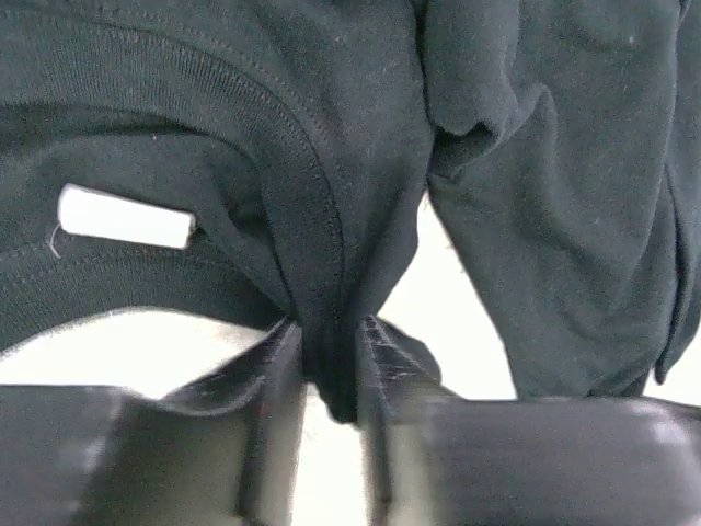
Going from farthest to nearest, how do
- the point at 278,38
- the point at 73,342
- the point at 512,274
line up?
the point at 512,274
the point at 73,342
the point at 278,38

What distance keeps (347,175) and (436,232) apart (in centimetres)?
7.0

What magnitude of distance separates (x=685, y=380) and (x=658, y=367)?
0.243 feet

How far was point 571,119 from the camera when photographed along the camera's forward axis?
6.58 inches

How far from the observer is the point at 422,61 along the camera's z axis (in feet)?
0.422

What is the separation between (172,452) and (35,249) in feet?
0.323

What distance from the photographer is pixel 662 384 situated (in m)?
0.268

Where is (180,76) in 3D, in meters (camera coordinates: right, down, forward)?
(-0.045, -0.051, 0.115)

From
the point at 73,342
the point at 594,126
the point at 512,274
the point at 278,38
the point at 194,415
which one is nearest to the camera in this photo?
the point at 194,415

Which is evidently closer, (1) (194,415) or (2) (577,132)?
(1) (194,415)

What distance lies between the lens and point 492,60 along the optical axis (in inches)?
4.72

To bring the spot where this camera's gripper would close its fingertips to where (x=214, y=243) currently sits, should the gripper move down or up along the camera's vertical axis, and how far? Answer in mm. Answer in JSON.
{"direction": "up", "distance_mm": 25}

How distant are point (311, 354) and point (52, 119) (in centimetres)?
10.3

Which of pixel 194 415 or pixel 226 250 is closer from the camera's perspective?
pixel 194 415

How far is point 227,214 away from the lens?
13.1 centimetres

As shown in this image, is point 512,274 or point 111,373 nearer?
point 111,373

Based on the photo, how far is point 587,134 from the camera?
0.169 meters

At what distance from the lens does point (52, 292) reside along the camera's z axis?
126 millimetres

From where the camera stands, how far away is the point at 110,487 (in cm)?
4.6

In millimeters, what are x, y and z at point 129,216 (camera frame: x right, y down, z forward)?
(-63, -14, 122)

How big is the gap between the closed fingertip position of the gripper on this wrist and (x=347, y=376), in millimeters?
24

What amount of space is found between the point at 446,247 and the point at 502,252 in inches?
0.97

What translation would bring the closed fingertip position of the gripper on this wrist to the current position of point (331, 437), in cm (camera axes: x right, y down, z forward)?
(-0.2, 5.7, 3.7)

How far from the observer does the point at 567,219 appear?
177 millimetres

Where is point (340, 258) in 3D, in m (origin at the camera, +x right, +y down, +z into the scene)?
(-0.003, -0.003, 0.140)

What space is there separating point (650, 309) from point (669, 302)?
1.2 centimetres

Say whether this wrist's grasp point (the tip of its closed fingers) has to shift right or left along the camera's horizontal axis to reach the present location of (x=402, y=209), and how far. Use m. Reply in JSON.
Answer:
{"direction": "right", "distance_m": 0.024}
